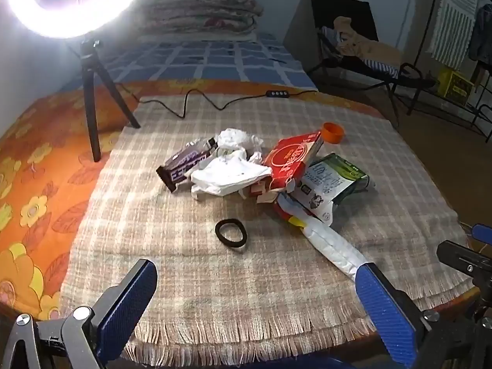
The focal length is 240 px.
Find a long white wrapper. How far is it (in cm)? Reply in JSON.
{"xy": [331, 247], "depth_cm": 26.8}
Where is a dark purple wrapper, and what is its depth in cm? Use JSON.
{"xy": [184, 164], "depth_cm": 30.7}
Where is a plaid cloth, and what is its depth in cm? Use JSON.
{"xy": [253, 260], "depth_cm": 26.8}
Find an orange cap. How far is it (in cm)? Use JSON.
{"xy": [333, 132], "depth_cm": 46.9}
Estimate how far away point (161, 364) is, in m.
0.179
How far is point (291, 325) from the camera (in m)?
0.222
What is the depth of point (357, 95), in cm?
159.2
